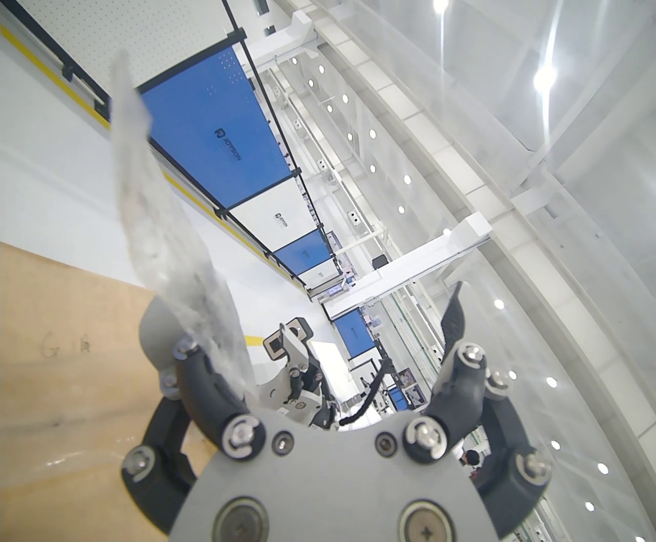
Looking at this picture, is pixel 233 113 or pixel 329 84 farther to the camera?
pixel 329 84

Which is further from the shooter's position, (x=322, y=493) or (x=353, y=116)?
(x=353, y=116)

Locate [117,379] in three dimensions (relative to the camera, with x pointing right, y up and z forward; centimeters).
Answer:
(-17.1, -8.5, 18.3)

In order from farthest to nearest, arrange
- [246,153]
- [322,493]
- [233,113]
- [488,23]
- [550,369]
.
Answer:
[550,369] → [488,23] → [246,153] → [233,113] → [322,493]

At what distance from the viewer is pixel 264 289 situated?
3.345m

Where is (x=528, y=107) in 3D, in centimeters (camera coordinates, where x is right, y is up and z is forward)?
(313.0, 264.3, 370.1)

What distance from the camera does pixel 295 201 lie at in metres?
3.375

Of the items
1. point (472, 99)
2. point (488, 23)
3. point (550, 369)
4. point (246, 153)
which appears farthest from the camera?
point (550, 369)

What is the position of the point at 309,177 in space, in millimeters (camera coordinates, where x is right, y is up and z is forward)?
(-742, 2783, 7246)

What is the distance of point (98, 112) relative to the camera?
1611 mm

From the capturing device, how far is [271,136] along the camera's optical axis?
2.416 meters

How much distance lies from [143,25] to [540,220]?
6.011 meters

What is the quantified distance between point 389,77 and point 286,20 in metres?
3.787

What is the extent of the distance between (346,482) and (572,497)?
9.736m

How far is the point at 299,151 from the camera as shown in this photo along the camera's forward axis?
7.241m

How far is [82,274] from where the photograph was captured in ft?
0.631

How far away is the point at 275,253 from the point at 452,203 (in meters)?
4.096

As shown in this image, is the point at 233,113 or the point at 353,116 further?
the point at 353,116

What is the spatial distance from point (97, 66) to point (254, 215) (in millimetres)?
2022

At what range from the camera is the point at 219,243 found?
265.9cm

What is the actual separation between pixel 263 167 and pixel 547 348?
671.1cm

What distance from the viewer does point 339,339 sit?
683.9 cm

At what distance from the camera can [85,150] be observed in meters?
1.351
